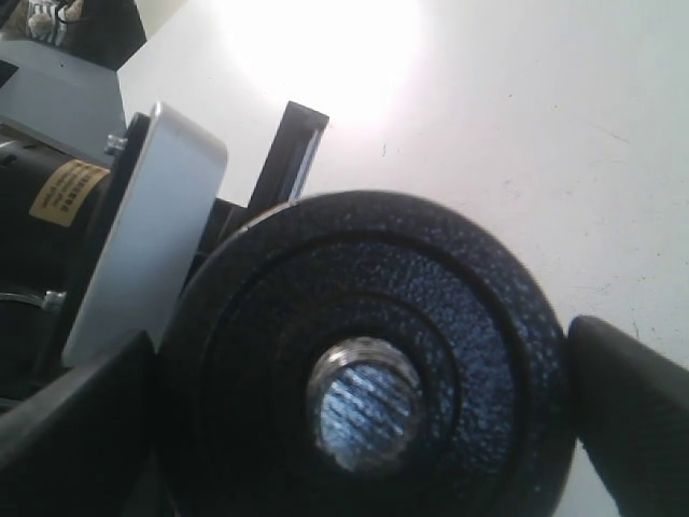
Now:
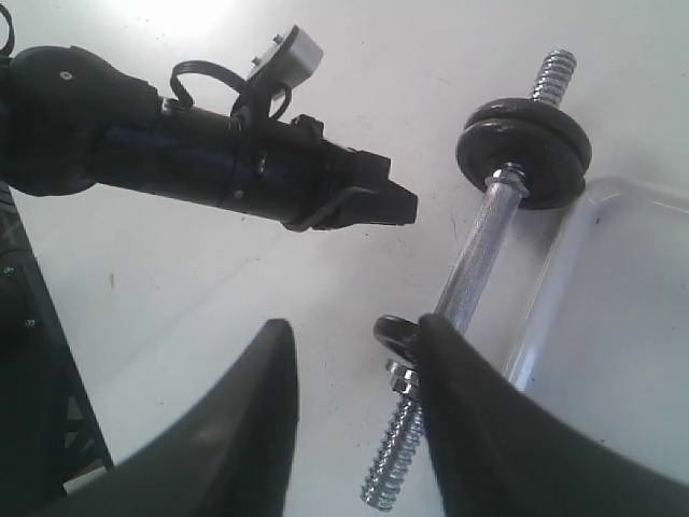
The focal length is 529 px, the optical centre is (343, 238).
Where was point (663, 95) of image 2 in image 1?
out of view
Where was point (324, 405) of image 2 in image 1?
out of view
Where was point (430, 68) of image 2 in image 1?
[601, 123]
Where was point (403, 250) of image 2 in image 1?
hidden
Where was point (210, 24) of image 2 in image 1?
[344, 86]
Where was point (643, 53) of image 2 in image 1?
out of view
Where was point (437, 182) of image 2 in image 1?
[613, 270]
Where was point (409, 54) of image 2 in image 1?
[573, 107]
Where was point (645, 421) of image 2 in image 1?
out of view
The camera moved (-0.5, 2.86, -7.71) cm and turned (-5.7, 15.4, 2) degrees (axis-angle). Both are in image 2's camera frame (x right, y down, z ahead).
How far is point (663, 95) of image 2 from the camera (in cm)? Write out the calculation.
In image 1: out of view, so can't triangulate
Estimated depth ≈ 43.9 cm
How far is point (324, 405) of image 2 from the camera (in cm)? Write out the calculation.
In image 1: out of view, so can't triangulate
Estimated depth ≈ 42.0 cm
